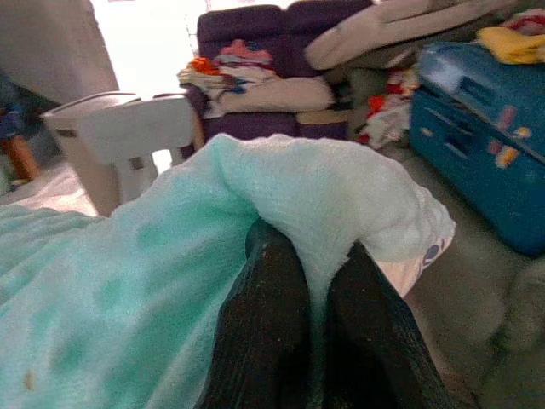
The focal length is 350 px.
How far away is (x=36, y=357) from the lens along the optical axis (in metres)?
0.103

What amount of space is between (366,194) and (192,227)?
53 millimetres

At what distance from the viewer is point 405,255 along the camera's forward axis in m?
0.109

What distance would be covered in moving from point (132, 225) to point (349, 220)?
3.03 inches

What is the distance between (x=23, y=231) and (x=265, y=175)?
0.633 feet

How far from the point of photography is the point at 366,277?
65 millimetres

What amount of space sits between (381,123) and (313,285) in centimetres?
129.4

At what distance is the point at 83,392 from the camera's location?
0.088 m

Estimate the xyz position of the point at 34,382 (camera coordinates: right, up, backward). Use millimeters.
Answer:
(-66, -51, -98)

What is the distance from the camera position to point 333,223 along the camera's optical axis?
0.072 meters

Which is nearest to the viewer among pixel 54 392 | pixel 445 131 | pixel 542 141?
pixel 54 392

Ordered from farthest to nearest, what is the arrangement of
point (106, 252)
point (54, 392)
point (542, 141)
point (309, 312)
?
1. point (542, 141)
2. point (106, 252)
3. point (54, 392)
4. point (309, 312)

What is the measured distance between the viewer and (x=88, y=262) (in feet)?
0.391

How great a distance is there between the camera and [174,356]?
0.293ft

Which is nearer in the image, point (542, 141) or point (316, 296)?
point (316, 296)

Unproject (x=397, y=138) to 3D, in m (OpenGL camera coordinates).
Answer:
(0.433, 0.207, -1.181)

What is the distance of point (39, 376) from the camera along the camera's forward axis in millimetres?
98

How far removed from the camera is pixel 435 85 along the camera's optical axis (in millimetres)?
928

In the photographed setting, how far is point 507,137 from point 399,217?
2.354 feet

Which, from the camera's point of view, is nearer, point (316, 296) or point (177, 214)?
point (316, 296)

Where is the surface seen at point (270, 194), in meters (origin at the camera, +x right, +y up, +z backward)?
(0.000, 0.001, -0.080)

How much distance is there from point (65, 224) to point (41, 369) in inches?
5.72
